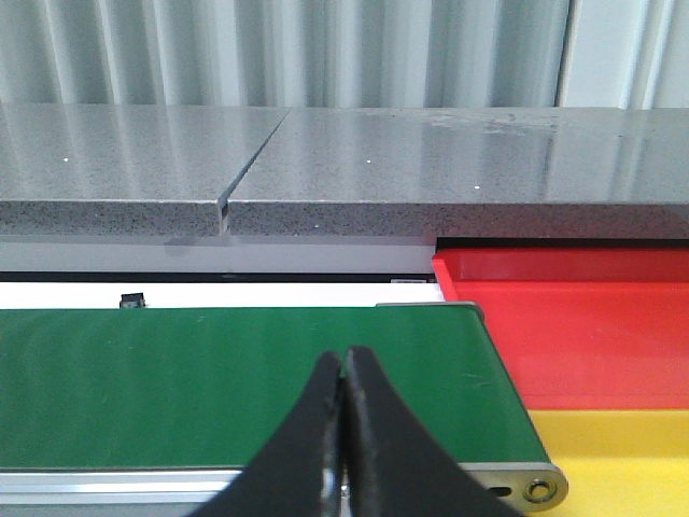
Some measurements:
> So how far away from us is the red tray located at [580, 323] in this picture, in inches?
Roughly 19.4 in.
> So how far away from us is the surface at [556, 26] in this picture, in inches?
Roughly 39.4 in.
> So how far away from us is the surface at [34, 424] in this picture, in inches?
Roughly 11.0 in.
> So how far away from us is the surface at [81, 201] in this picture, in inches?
Roughly 20.8 in.
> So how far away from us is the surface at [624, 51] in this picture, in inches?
Roughly 39.4 in.
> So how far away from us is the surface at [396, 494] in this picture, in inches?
Roughly 2.5 in.
